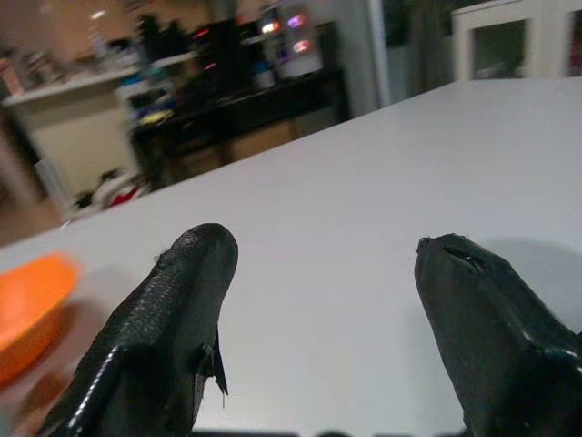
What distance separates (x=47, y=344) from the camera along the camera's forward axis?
31.1 centimetres

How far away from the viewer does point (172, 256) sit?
7.9cm

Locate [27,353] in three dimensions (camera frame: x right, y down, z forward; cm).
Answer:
(-20.9, 10.7, 29.0)

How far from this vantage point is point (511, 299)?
0.216ft

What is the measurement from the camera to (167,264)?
75 mm

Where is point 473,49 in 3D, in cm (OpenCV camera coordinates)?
(59.1, -55.2, 120.2)

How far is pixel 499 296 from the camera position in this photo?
2.64 inches

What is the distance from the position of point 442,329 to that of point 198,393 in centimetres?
5.8

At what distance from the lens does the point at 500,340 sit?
65 millimetres

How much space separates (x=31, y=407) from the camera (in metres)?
0.269

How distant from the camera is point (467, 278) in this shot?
75 mm

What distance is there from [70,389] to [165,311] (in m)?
0.018

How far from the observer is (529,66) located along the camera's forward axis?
107.0cm

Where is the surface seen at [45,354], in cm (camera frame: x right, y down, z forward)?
(-21.6, 11.9, 32.0)
